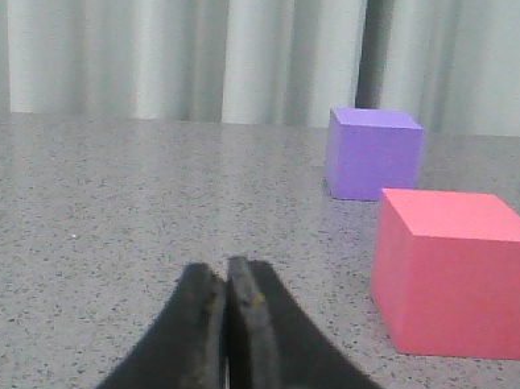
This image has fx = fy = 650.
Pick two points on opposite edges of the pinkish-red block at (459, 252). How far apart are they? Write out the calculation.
Real size: about 8.2 cm
Opposite edges: (453, 354), (463, 193)
Apparent size = sqrt((463 - 453)^2 + (354 - 193)^2) = 161 px
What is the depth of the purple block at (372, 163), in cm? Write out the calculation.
Real size: about 7.2 cm
Opposite edges: (370, 199), (376, 109)
Apparent size = sqrt((376 - 370)^2 + (199 - 109)^2) = 90 px
Distance = focal length * real size / apparent size = 650 * 7.2 / 90 = 52.0 cm
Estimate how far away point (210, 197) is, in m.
0.487
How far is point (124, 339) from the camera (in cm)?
30.1
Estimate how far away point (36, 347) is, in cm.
29.2
